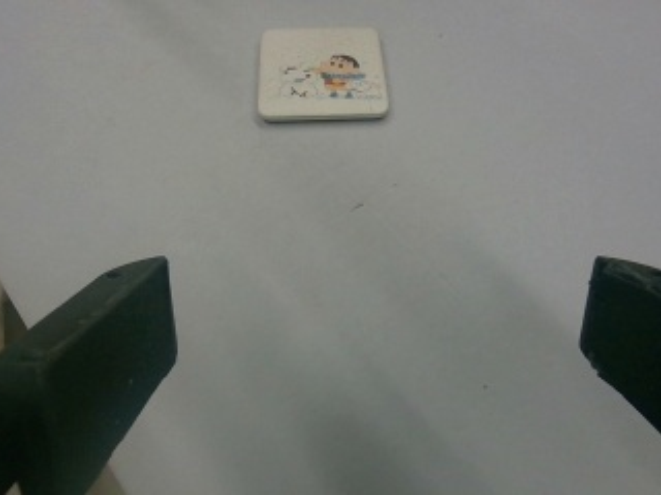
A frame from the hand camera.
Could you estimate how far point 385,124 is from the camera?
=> Approx. 7.8 inches
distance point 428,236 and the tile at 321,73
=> Approx. 3.6 inches
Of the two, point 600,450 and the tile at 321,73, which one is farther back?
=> The tile at 321,73
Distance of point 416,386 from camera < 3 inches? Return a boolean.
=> False
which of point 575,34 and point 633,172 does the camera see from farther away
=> Point 575,34
